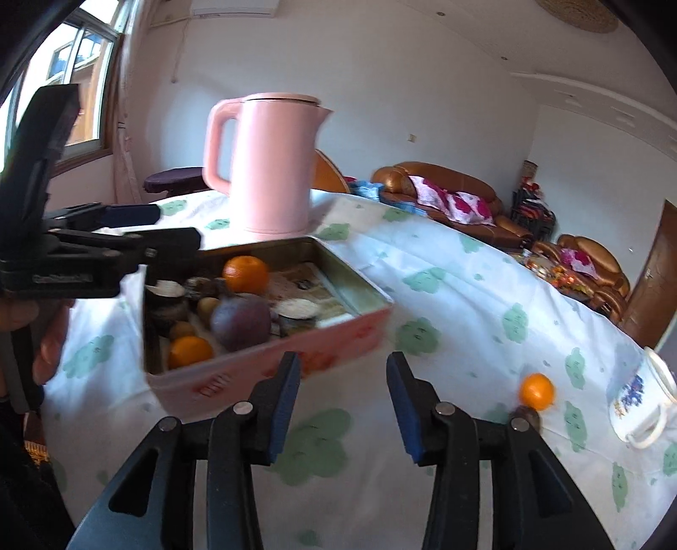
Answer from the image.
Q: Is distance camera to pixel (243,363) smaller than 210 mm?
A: yes
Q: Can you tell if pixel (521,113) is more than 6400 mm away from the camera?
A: no
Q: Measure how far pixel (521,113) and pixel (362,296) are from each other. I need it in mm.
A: 4669
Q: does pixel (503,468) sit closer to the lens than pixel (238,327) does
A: yes
